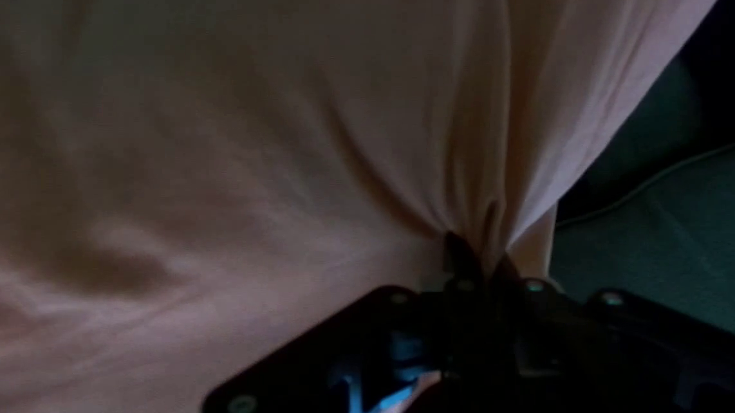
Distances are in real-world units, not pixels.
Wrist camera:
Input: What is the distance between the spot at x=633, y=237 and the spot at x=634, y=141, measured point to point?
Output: Around 0.098 m, point to point.
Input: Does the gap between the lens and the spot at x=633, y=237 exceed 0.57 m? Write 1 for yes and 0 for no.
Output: 0
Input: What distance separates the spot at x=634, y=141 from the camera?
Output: The depth is 0.463 m.
